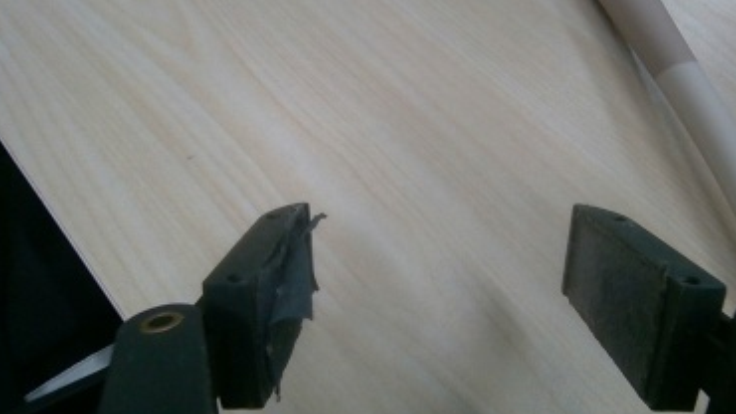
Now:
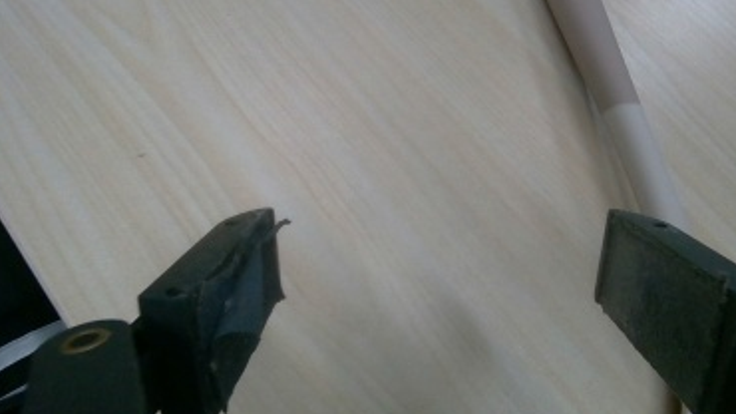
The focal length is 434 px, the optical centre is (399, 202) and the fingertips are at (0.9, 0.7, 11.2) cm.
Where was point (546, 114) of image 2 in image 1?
[594, 85]
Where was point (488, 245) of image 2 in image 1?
[549, 222]
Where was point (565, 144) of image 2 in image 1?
[619, 113]
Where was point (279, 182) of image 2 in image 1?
[327, 172]
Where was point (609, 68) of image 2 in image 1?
[657, 31]
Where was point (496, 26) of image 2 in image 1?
[531, 4]
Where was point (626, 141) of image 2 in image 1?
[685, 103]
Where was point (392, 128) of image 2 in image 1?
[437, 111]
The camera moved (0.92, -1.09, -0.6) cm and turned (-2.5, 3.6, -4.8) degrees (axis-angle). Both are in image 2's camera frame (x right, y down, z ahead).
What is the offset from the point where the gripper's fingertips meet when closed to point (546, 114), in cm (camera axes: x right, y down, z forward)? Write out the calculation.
In image 1: (594, 85)
Lens distortion: small
Without the rotation = (594, 85) rotated by (2.5, -3.6, 4.8) degrees = (574, 83)
Parallax in y = 83 - 114 = -31 px
Pixels from centre = 83 - 202 = -119 px
Depth = (focal length · move down - pixels from centre · move ahead) / parallax = (434 · (-1.09) - (-119) · (-0.6)) / (-31) = (-473.06 - 71.4) / (-31) = -544.46 / (-31) = 17.6 cm
Right of the camera = (x - centre x) · depth / focal length = (546 - 399) · 17.6 / 434 = 6.0 cm
Down from the camera = (y - centre y) · depth / focal length = (114 - 202) · 17.6 / 434 = -3.6 cm
From the fingertips = (right, down, depth) - fingertips = (6.0, -3.6, 17.6) - (0.9, 0.7, 11.2) = (5.1, -4.3, 6.4) cm
Between the fingers? no
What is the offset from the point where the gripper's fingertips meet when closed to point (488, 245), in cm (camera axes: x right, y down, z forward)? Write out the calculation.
In image 1: (549, 222)
Lens distortion: small
Without the rotation = (549, 222) rotated by (2.5, -3.6, 4.8) degrees = (518, 214)
Parallax in y = 214 - 245 = -31 px
Pixels from centre = 214 - 202 = 12 px
Depth = (focal length · move down - pixels from centre · move ahead) / parallax = (434 · (-1.09) - 12 · (-0.6)) / (-31) = (-473.06 - (-7.2)) / (-31) = -465.86 / (-31) = 15.0 cm
Right of the camera = (x - centre x) · depth / focal length = (488 - 399) · 15.0 / 434 = 3.1 cm
Down from the camera = (y - centre y) · depth / focal length = (245 - 202) · 15.0 / 434 = 1.5 cm
From the fingertips = (right, down, depth) - fingertips = (3.1, 1.5, 15.0) - (0.9, 0.7, 11.2) = (2.2, 0.8, 3.8) cm
Between the fingers? no
